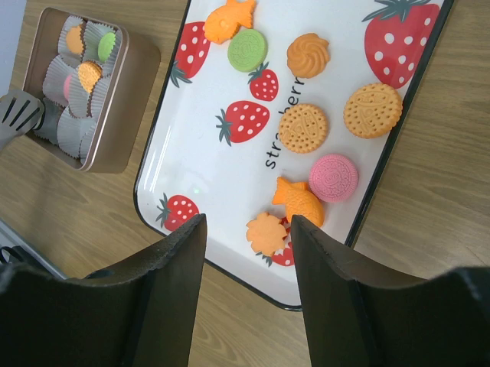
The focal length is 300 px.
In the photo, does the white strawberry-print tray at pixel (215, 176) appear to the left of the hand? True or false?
true
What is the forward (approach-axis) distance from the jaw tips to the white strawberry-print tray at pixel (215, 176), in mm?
Around 141 millimetres forward.
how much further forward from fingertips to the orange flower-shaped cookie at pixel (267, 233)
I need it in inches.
Around 2.7 inches forward.
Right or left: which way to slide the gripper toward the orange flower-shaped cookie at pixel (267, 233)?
right
